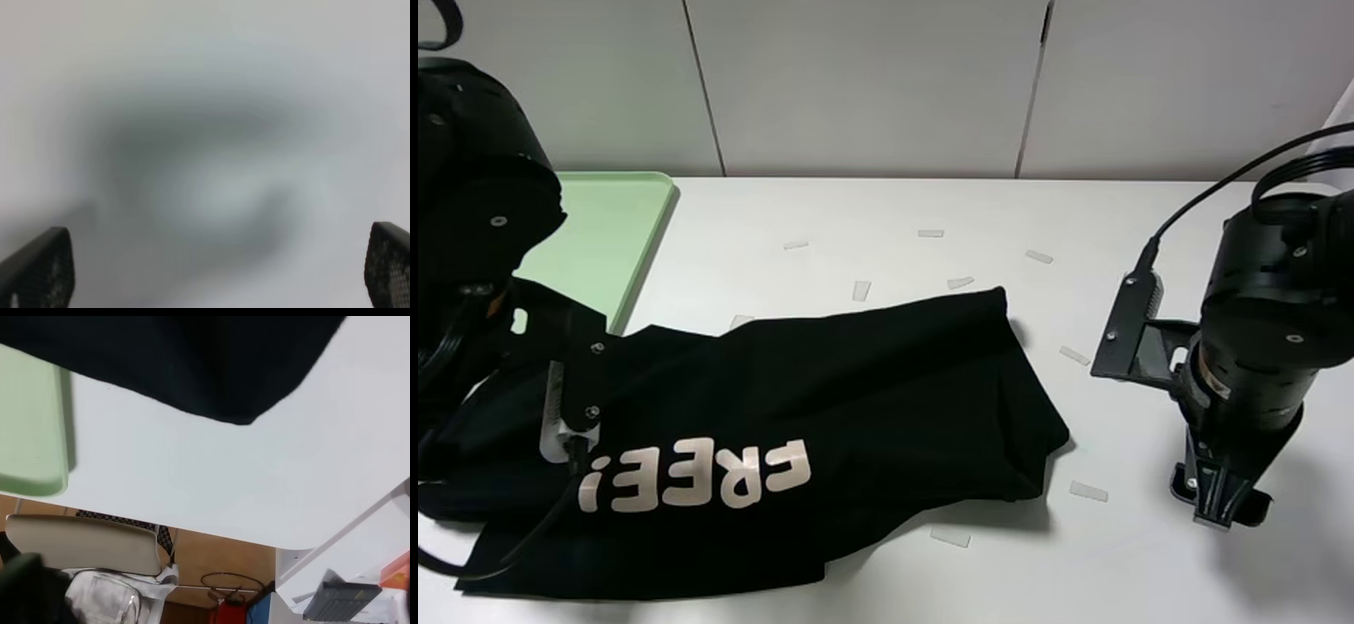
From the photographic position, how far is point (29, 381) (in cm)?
28.7

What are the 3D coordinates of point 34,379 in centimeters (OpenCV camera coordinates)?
(-10.0, -5.3, 28.5)

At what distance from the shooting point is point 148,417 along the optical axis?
31.2cm

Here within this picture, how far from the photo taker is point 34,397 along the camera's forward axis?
302 millimetres

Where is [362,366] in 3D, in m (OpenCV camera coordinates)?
(0.083, -0.054, 0.252)

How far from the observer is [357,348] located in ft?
0.788

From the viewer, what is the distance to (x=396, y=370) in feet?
0.826

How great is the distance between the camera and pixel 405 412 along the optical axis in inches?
11.21

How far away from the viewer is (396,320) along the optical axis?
0.723ft

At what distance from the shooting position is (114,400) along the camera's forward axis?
0.302 m

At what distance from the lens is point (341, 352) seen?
0.243 metres
